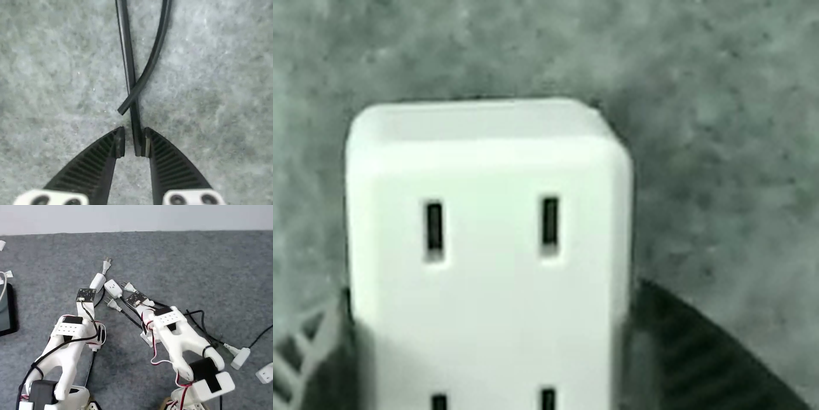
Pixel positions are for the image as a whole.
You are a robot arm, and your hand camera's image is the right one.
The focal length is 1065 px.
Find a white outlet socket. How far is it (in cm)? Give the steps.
Position in the image: (491, 259)
Opposite edges: (361, 336), (619, 336)
Apparent size = 619 - 361 = 258 px
Physical size ≈ 2.6 cm
Depth = focal length × physical size / apparent size = 1065 × 2.6 / 258 = 10.7 cm
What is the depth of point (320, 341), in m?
0.109
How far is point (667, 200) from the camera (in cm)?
12.0
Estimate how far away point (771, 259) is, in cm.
12.3
